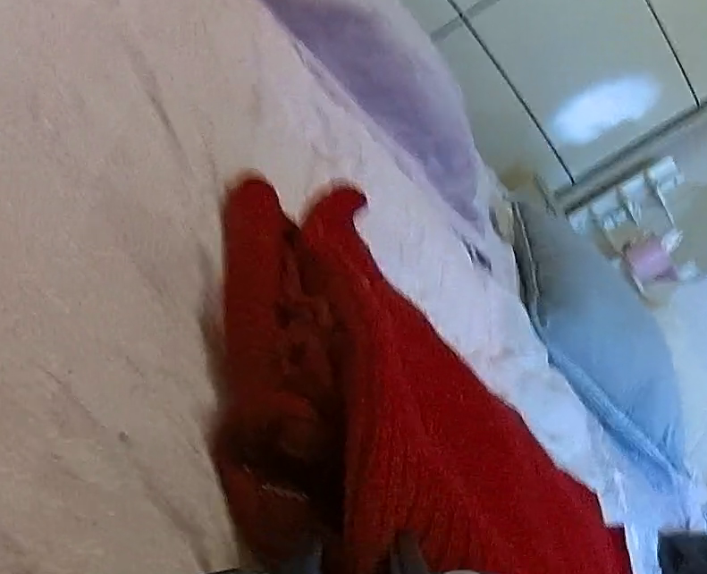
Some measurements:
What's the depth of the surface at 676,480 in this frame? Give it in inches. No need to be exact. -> 40 in
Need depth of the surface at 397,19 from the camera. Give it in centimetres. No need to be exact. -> 81 cm
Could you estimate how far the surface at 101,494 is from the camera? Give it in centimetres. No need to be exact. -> 15 cm
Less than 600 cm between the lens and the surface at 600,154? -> yes
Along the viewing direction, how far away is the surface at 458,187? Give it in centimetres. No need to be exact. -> 85 cm
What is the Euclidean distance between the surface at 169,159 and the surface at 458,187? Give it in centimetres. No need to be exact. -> 60 cm
